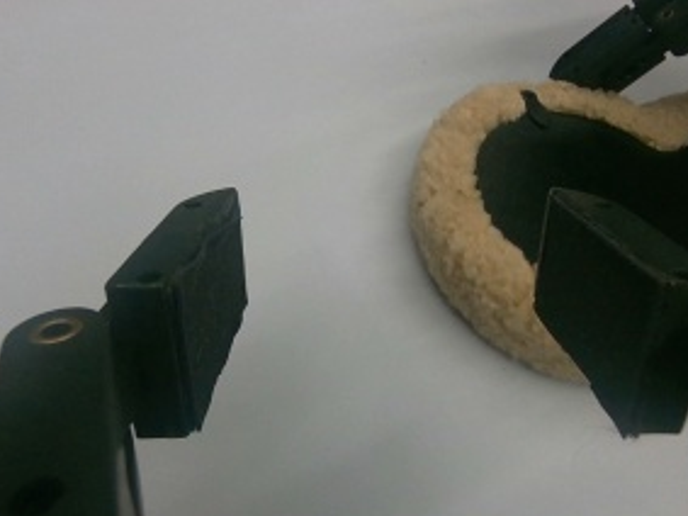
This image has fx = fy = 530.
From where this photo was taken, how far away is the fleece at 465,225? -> Approximately 18.1 cm.
